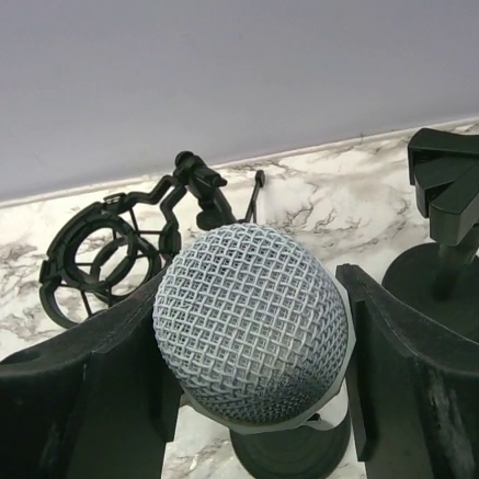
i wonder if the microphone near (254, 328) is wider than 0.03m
yes

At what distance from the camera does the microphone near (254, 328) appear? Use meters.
~0.096m

